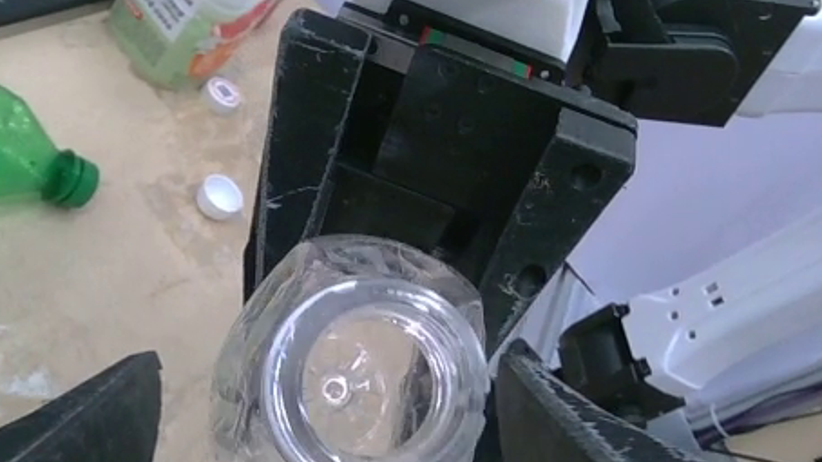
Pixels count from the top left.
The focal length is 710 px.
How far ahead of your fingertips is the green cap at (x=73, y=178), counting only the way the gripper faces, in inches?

8.8

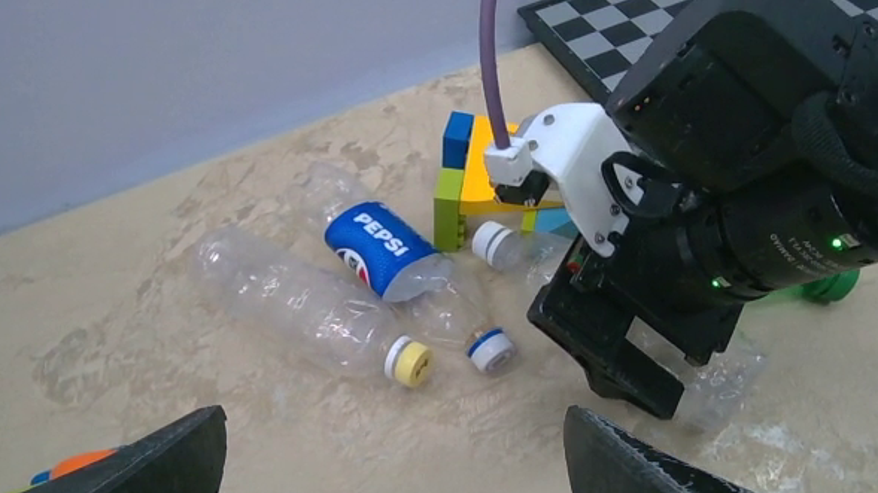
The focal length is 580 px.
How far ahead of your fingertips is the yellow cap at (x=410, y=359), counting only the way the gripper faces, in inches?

6.2

